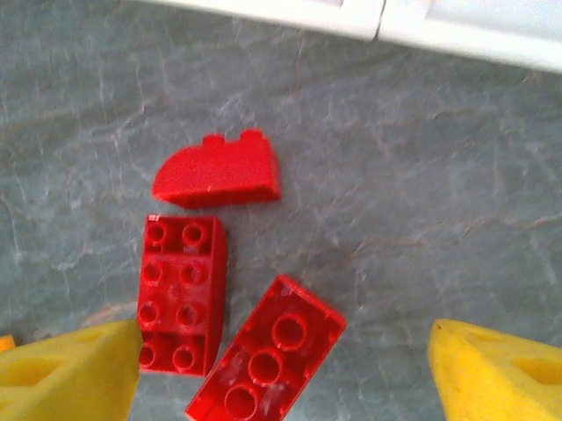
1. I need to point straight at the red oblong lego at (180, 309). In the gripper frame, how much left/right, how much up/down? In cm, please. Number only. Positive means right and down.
(-4.1, 2.2)
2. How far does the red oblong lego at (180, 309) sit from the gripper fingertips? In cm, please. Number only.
5.8
